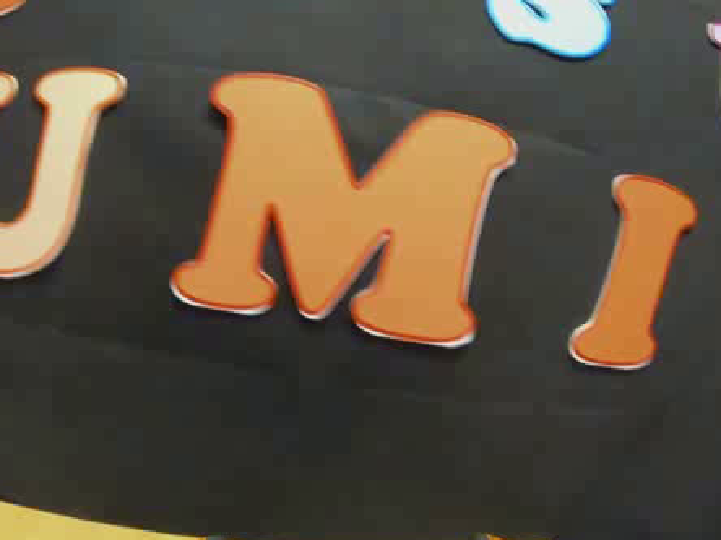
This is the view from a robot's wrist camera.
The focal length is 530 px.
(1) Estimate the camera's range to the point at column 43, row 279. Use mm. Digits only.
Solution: 578
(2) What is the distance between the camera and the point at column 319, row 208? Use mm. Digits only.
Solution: 611
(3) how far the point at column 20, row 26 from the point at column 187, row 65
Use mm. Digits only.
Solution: 306
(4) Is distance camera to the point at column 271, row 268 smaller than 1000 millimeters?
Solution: Yes
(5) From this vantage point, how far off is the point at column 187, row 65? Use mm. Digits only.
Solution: 595
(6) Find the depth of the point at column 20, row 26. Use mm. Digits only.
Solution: 570
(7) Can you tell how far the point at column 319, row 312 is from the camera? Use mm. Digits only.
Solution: 619
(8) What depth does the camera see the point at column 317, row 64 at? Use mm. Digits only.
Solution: 609
